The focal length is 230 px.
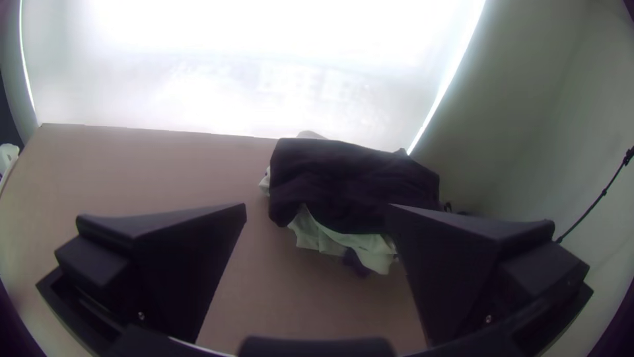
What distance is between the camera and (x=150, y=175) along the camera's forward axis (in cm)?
39.0

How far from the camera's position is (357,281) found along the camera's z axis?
34.2 cm

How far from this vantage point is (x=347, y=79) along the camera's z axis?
2.143 feet

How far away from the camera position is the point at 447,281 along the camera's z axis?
55 millimetres

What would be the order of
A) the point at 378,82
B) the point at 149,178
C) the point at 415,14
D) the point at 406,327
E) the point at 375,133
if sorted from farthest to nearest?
the point at 375,133
the point at 378,82
the point at 415,14
the point at 149,178
the point at 406,327

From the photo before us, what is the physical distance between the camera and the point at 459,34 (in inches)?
21.74

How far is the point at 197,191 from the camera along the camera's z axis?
15.82 inches

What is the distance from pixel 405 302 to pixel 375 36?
2.108ft

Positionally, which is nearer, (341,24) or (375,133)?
(341,24)

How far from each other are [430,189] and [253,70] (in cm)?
54.4

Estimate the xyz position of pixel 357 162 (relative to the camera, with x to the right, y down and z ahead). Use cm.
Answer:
(6.7, 1.8, 37.7)

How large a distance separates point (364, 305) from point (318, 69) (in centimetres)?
58.9

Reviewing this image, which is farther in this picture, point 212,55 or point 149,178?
point 212,55

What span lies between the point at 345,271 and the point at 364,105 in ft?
1.712

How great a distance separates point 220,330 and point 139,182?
336 millimetres

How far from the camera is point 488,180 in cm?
114.0

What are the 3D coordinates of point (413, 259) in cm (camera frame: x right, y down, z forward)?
(3.8, 4.3, 7.7)

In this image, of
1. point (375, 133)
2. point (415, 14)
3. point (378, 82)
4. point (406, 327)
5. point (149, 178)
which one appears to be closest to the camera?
point (406, 327)

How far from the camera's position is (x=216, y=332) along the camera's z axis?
0.225 metres

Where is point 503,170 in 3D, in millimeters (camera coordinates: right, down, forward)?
(1194, 120, 1093)

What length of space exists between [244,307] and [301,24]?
630 millimetres

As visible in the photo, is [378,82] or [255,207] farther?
[378,82]

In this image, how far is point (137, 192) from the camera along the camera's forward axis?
0.351 m
